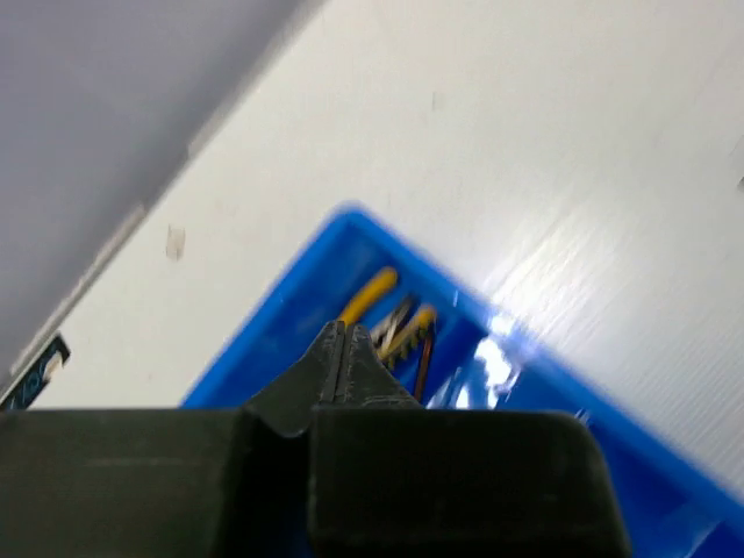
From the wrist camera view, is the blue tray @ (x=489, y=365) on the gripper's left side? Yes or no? No
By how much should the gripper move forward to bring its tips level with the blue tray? 2.6 in along the approach axis.
